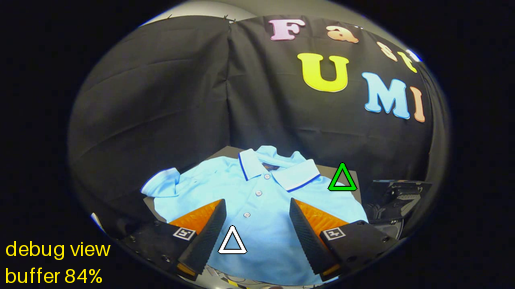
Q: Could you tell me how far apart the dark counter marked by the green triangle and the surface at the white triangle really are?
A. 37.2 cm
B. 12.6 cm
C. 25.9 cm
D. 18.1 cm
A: C.
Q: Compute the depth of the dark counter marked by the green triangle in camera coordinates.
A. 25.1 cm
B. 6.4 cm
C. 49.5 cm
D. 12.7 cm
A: A.
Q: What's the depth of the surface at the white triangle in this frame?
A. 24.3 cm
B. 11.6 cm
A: B.
